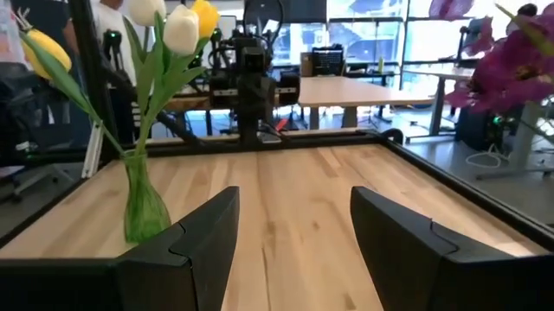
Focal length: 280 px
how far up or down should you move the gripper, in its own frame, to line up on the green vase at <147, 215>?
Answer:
Move the gripper 16.2 centimetres down.
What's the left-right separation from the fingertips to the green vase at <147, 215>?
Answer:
18.8 centimetres to the left, approximately.
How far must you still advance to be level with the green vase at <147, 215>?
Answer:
23.6 centimetres along the approach axis.
